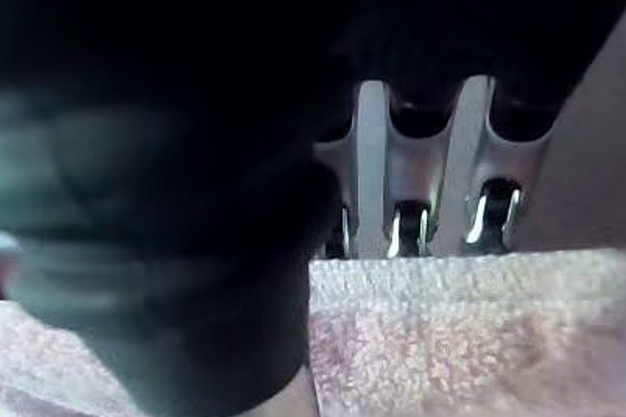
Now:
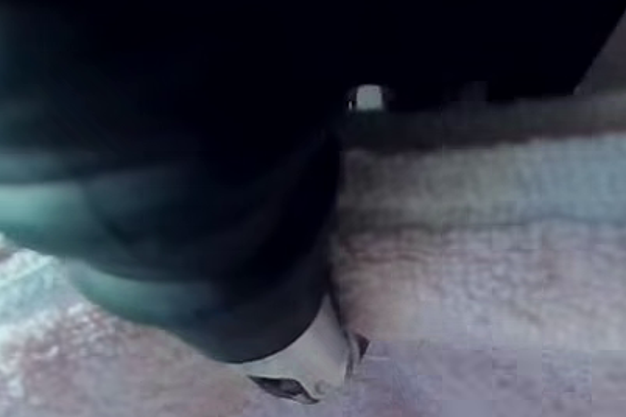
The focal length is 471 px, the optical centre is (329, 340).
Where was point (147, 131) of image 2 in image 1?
on the gripper
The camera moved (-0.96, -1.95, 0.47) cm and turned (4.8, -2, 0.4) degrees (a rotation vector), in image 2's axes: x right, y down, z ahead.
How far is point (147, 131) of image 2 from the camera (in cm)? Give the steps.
Match in image 1: it moves with the camera, so can't triangulate
Estimated depth ~ 4.8 cm
